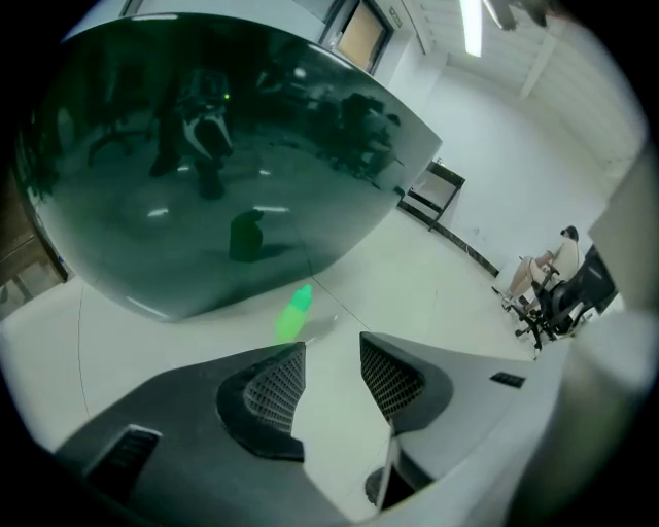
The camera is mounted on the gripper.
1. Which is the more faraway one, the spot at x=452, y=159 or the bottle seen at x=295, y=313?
spot at x=452, y=159
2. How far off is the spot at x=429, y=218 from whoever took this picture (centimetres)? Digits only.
218
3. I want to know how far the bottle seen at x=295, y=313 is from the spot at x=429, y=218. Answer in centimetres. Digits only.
266
